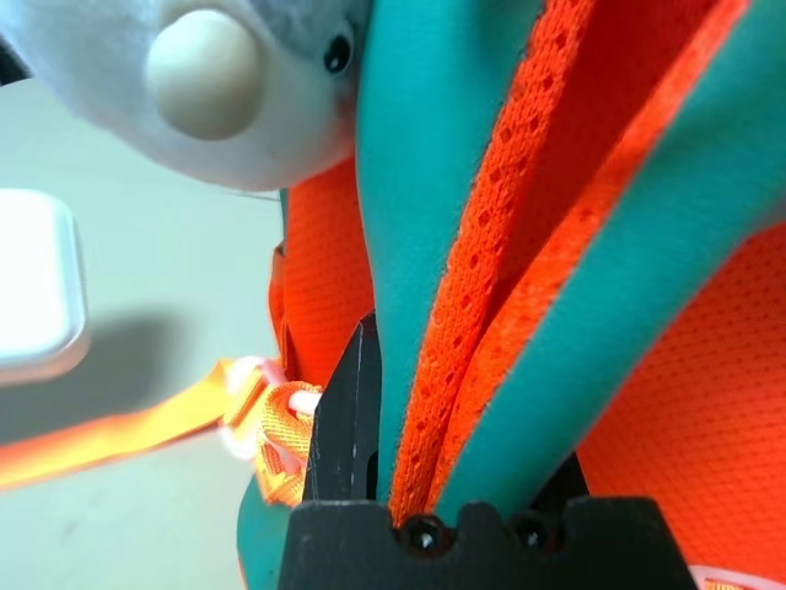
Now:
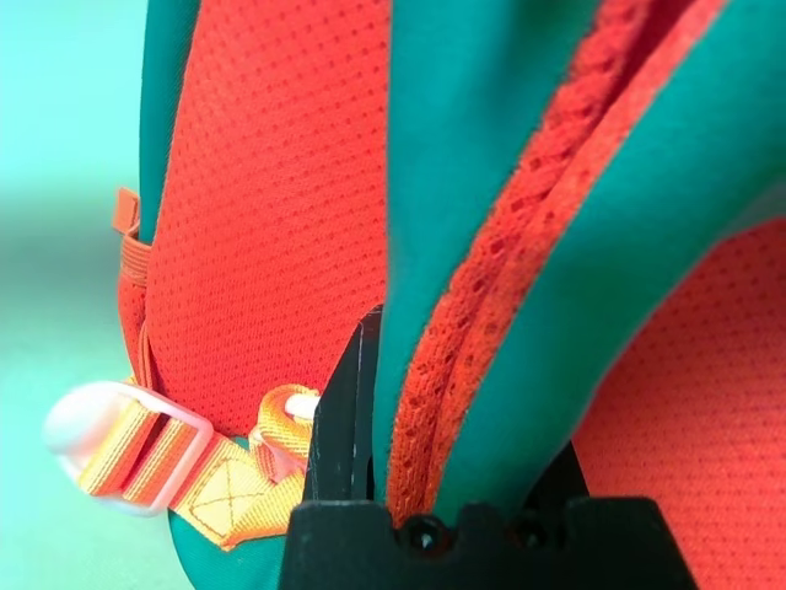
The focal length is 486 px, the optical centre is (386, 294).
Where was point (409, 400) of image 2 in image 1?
moved
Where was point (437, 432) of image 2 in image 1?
moved
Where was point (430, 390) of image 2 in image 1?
moved
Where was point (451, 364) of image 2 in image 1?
moved
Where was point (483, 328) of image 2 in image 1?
moved
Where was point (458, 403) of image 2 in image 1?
moved
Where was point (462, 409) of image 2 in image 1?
moved
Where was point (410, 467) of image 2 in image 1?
moved
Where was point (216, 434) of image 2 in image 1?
out of view
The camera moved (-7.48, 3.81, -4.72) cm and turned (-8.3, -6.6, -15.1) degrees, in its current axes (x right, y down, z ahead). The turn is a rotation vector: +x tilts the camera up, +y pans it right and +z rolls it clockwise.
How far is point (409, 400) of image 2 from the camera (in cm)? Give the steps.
Same point in image 1: it moved, so can't triangulate
Depth ≈ 6.9 cm
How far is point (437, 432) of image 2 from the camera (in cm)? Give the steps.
Same point in image 1: it moved, so can't triangulate
Depth ≈ 7.1 cm
